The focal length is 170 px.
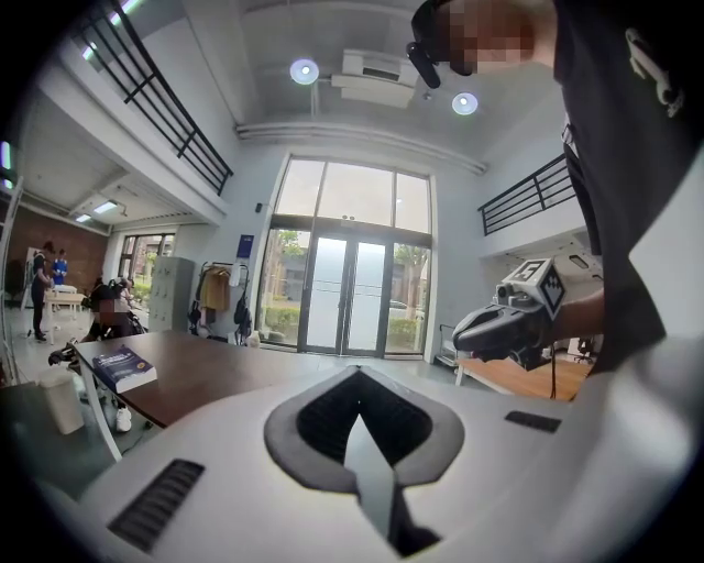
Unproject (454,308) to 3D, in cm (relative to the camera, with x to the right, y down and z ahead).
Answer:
(201.0, 51.4, 308.7)

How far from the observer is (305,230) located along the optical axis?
10.712 feet

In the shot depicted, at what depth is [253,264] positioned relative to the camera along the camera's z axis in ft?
9.243

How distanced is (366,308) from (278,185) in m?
3.297

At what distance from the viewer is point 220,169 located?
101.57 inches

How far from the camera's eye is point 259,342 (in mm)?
2817

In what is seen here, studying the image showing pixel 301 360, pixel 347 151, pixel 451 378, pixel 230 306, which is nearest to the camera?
pixel 301 360

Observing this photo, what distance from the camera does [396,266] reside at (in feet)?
11.077

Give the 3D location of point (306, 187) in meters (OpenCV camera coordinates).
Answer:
(-1.126, -2.183, 3.409)

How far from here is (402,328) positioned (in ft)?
10.773

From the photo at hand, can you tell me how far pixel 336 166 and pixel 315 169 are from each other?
1.660ft

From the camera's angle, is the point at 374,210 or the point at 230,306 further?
the point at 374,210

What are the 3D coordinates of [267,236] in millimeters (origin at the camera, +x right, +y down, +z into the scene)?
(-1830, -964, 3170)

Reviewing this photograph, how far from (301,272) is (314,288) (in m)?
0.415

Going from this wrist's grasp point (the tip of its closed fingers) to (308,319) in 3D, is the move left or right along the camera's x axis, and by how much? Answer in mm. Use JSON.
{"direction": "left", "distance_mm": 925}

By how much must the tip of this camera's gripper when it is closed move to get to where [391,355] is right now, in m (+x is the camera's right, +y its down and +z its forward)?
(0.699, 1.411, 3.058)

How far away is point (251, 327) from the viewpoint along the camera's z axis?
2.481 metres

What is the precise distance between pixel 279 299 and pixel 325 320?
3.264ft

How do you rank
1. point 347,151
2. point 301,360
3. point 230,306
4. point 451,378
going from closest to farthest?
1. point 301,360
2. point 451,378
3. point 230,306
4. point 347,151

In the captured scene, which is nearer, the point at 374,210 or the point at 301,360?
the point at 301,360

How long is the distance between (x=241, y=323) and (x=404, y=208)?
3.985m

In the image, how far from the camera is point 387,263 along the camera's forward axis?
335.0 cm

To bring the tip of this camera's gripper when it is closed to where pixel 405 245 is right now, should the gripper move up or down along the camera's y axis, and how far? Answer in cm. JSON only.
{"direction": "up", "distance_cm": 85.4}

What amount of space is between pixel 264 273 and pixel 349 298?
1.801 metres

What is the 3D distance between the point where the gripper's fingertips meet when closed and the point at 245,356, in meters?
1.015

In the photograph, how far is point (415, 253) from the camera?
3.437m
